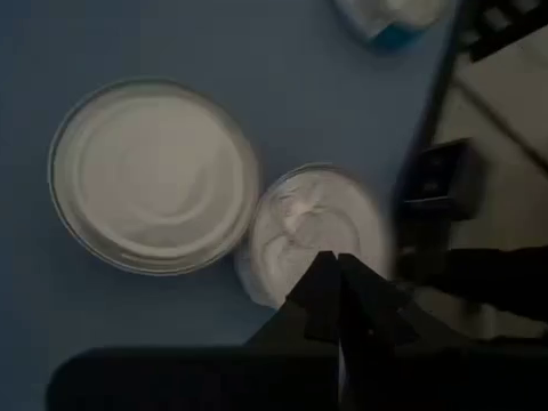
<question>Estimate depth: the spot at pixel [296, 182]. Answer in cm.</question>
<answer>19.0 centimeters.</answer>
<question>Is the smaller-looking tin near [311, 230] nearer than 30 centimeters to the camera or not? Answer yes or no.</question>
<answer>Yes.</answer>
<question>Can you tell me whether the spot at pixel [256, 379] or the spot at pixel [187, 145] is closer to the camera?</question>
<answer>The spot at pixel [256, 379].</answer>
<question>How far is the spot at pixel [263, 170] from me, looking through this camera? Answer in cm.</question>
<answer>22.1 centimeters.</answer>
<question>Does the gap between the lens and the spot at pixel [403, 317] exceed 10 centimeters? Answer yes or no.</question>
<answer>No.</answer>
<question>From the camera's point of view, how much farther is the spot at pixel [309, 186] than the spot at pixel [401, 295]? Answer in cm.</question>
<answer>11.8 centimeters.</answer>
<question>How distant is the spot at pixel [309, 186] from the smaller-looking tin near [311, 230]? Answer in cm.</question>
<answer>2.3 centimeters.</answer>
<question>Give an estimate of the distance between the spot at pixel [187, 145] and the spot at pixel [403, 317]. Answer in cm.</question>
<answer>13.3 centimeters.</answer>
